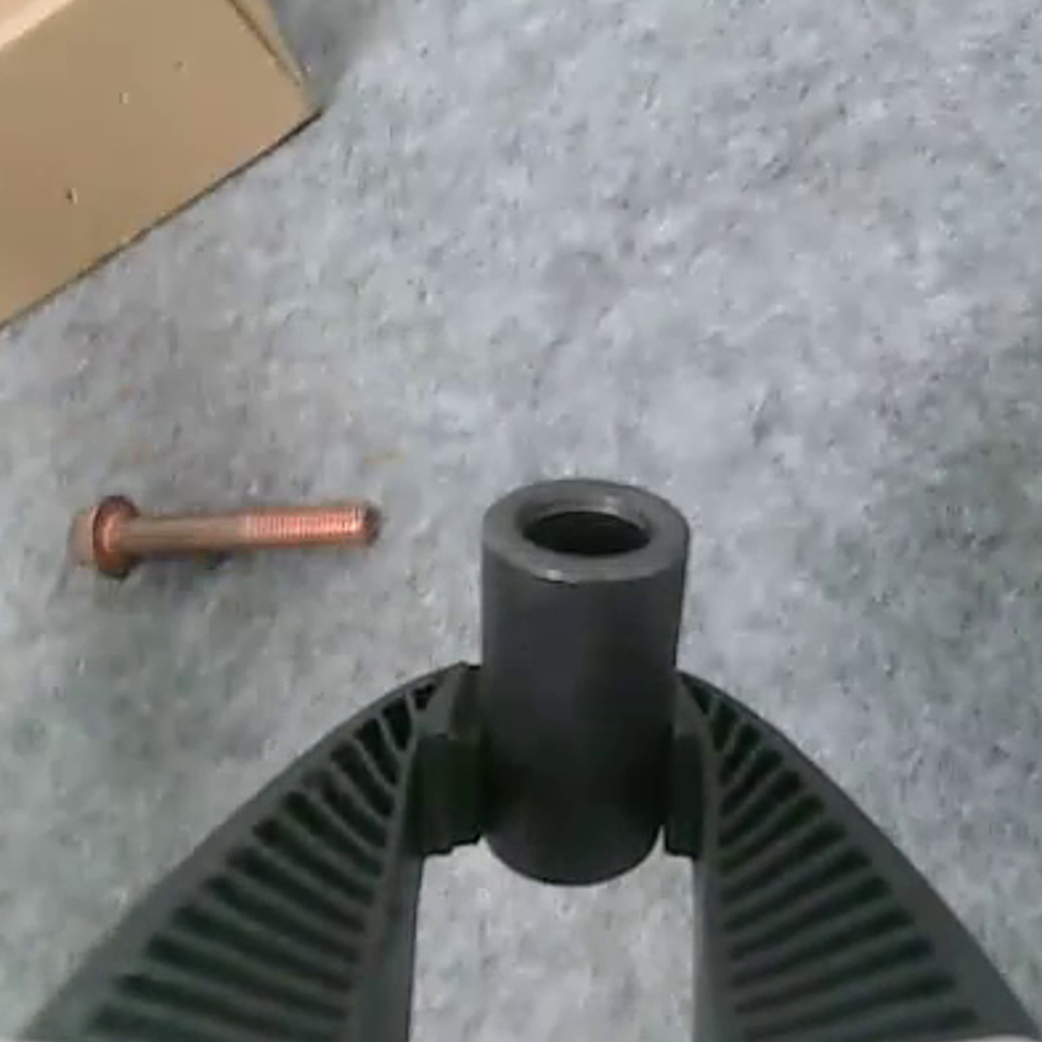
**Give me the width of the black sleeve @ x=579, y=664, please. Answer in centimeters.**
2.0 centimeters

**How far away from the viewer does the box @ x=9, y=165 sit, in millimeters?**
306 millimeters

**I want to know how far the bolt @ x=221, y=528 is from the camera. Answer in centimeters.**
28.2 centimeters

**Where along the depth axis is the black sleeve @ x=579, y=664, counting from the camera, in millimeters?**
112 millimeters

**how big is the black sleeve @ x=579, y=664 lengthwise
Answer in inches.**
1.7 inches

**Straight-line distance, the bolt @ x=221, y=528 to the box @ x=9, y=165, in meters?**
0.114 meters

